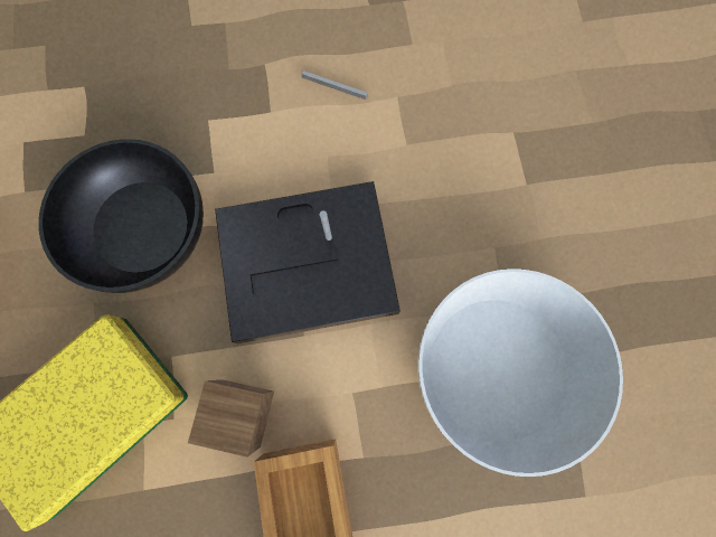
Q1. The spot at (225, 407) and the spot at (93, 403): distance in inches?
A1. Approx. 3 inches

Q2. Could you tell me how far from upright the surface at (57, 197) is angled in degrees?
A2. Approx. 7 degrees

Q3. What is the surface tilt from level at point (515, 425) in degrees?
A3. Approx. 0 degrees

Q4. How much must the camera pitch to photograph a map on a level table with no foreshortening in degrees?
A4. Approx. 12 degrees

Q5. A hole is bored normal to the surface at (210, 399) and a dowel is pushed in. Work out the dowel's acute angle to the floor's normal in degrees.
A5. Approx. 0 degrees

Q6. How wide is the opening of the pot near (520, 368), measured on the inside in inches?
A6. Approx. 4 inches

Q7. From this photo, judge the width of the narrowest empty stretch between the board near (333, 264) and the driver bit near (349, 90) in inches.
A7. Approx. 3 inches

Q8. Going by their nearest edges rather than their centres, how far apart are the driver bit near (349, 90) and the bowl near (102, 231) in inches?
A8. Approx. 4 inches

